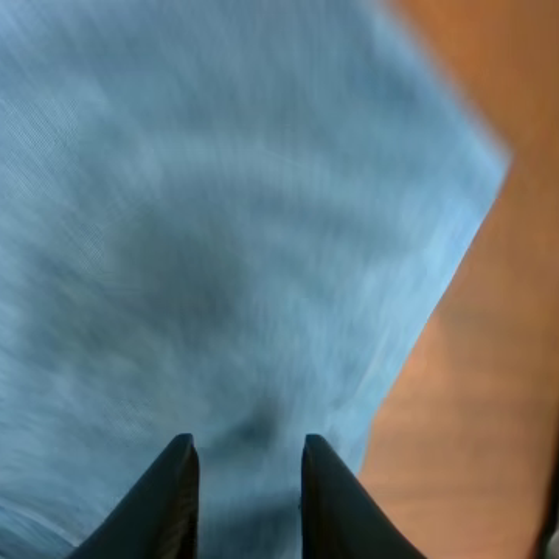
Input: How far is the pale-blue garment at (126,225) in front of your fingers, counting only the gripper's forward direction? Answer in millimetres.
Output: 130
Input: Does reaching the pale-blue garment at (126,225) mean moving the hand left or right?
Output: left
